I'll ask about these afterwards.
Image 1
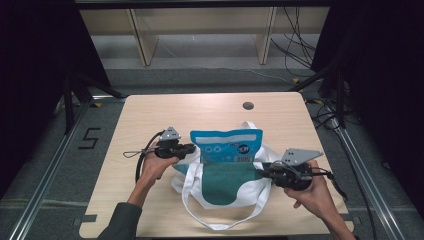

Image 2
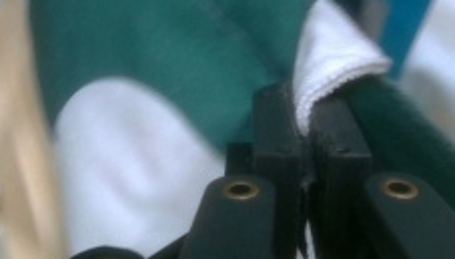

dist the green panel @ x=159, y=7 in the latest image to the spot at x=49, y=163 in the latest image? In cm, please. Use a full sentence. The Euclidean distance from the green panel @ x=159, y=7 in the latest image to the spot at x=49, y=163 in the latest image measures 14.8 centimetres.
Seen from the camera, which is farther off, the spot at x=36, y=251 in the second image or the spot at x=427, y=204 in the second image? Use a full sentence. As for the spot at x=36, y=251 in the second image and the spot at x=427, y=204 in the second image, the farther away is the spot at x=36, y=251 in the second image.
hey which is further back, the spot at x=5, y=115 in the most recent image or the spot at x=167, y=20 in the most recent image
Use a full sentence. Comparing the spot at x=5, y=115 in the most recent image with the spot at x=167, y=20 in the most recent image, the object at greater depth is the spot at x=5, y=115 in the most recent image.
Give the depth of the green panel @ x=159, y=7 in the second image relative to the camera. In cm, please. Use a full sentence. By my estimate, the green panel @ x=159, y=7 in the second image is 15.2 centimetres from the camera.
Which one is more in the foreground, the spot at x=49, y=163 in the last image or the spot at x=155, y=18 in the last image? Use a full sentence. Of the spot at x=49, y=163 in the last image and the spot at x=155, y=18 in the last image, the lower depth value goes to the spot at x=155, y=18 in the last image.
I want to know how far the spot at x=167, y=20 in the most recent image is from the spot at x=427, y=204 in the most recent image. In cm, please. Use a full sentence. The segment joining the spot at x=167, y=20 in the most recent image and the spot at x=427, y=204 in the most recent image has a length of 11.1 centimetres.
